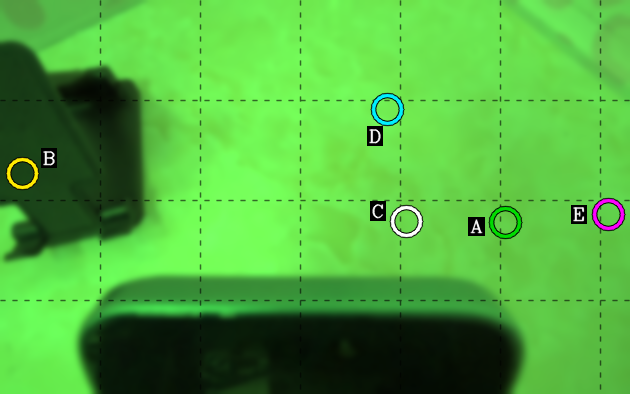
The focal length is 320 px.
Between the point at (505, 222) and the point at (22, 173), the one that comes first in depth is the point at (22, 173).
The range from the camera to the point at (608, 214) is 208 millimeters.
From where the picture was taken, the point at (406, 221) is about 206 millimeters away.
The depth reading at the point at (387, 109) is 244 millimeters.
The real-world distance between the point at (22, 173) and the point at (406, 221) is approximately 215 millimeters.
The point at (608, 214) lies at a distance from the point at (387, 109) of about 148 millimeters.
